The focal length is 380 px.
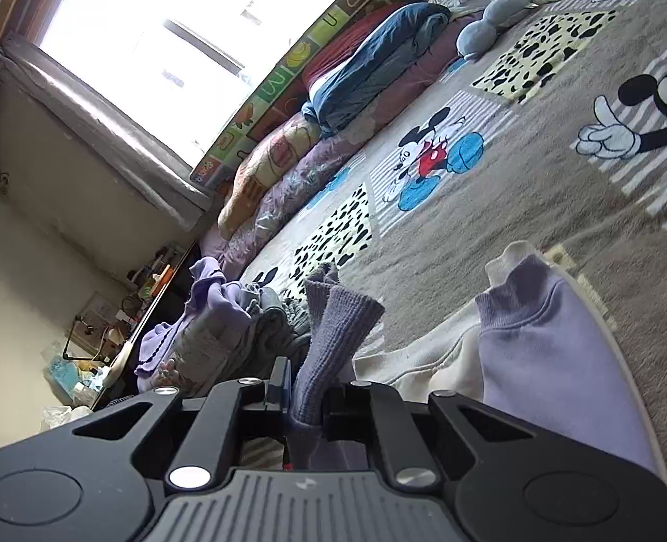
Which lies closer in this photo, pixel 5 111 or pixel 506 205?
pixel 506 205

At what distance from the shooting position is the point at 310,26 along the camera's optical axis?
1.332 metres

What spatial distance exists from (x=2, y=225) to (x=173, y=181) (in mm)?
1263

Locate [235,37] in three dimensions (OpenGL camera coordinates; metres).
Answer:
(-0.420, 1.055, -1.471)

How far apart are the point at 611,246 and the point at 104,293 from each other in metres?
2.368

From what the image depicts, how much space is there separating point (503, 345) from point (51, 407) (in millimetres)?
1743

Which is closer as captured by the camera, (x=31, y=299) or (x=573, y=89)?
(x=573, y=89)

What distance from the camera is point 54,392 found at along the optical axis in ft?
4.728

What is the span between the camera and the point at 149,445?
64 mm

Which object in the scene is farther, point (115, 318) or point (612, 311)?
point (115, 318)

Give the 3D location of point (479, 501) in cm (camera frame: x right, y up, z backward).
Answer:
(2.5, -3.8, -5.3)

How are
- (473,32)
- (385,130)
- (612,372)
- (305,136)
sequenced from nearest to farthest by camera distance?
(612,372) → (473,32) → (385,130) → (305,136)

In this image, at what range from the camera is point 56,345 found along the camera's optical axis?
5.232 feet

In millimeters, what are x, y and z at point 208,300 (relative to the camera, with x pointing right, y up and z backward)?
(-164, -39, -489)

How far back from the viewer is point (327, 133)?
1194 mm

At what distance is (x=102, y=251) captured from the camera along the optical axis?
1993 millimetres

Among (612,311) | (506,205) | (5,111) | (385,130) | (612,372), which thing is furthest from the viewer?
(5,111)

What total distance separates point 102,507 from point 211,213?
1832mm

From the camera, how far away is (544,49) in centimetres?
53.2

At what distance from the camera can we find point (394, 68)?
1.038 m

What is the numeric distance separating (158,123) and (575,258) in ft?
6.180

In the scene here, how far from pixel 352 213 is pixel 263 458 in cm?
53.1

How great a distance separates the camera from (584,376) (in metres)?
0.202
